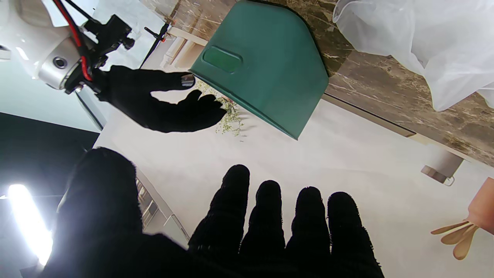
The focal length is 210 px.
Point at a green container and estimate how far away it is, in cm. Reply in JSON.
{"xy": [257, 63], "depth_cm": 28.5}
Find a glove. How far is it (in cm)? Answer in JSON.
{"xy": [189, 116], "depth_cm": 31.0}
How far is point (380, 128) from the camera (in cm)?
54.6
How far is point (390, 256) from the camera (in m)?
0.47
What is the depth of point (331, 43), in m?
0.31
